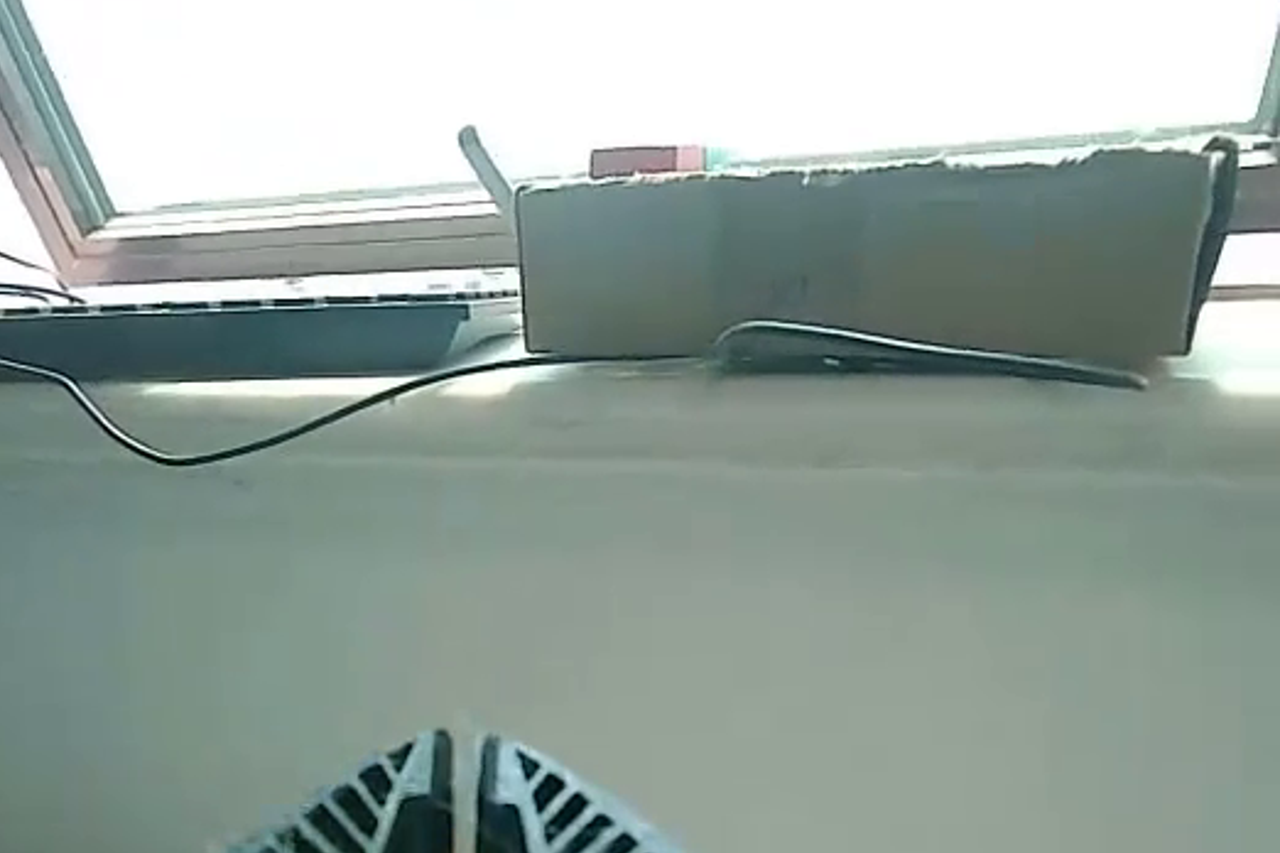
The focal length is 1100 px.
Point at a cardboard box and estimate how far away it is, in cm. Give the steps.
Position in the image: (1065, 256)
Endpoints: (521, 257), (1210, 257)
Size in the image = 1210 - 521 = 689 px
Actual size ≈ 17.7 cm
Distance from the camera = focal length × actual size / size in the image = 1100 × 17.7 / 689 = 28.3 cm
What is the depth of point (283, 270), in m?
0.78
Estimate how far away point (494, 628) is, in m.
0.39
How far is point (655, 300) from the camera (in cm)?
32.0
